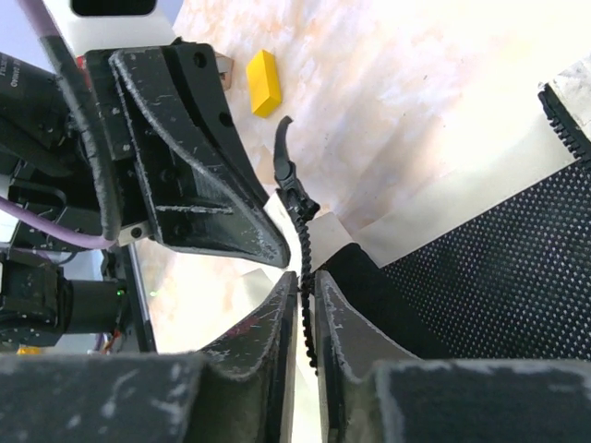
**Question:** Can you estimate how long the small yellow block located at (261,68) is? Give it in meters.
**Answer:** About 0.056 meters

